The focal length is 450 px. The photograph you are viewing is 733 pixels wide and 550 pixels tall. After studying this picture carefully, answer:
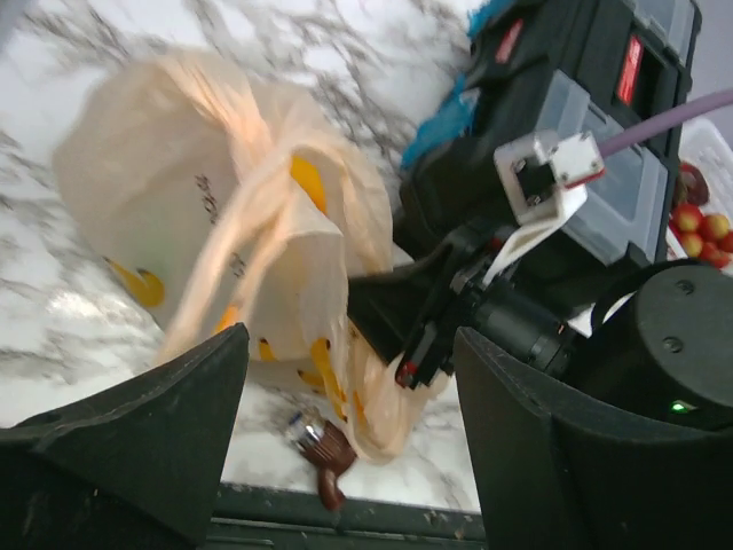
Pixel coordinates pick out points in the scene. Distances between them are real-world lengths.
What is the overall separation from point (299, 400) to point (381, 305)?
0.172 m

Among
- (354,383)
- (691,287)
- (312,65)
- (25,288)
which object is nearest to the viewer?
(691,287)

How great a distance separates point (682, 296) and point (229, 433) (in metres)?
0.170

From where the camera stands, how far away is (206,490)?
112mm

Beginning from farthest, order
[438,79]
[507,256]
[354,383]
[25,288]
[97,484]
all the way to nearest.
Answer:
[438,79], [25,288], [354,383], [507,256], [97,484]

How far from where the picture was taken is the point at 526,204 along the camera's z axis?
8.60 inches

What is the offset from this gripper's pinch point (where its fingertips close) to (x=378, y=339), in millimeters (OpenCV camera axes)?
(12, 20, 147)

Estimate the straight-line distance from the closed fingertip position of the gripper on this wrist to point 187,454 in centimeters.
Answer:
6.3

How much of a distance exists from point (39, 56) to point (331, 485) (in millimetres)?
451

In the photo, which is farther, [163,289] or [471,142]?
[471,142]

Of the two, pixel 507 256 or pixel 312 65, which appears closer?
pixel 507 256

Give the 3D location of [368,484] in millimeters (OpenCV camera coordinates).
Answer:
(-1, 193, 425)

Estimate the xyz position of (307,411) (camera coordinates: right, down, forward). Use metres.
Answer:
(-0.056, 0.119, 0.405)

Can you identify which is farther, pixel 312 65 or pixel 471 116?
pixel 312 65

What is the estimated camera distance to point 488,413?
0.111 m

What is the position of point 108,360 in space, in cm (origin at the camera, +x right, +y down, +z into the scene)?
(-20.9, 6.4, 35.6)

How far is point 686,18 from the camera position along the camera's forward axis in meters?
0.486

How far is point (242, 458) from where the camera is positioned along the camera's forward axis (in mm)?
382

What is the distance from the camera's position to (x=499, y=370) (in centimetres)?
10.4

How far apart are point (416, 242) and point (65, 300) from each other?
299 millimetres

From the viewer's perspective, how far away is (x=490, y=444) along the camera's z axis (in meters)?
0.109

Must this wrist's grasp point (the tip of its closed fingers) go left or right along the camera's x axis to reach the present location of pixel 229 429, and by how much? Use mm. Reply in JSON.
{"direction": "left", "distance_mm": 34}

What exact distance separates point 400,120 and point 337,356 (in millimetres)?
375

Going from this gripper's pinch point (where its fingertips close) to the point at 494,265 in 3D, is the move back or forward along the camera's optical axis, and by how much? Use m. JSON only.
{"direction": "forward", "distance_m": 0.080}

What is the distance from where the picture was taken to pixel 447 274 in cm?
24.2

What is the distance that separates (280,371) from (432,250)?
17.1 cm

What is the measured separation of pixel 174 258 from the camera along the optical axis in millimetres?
291
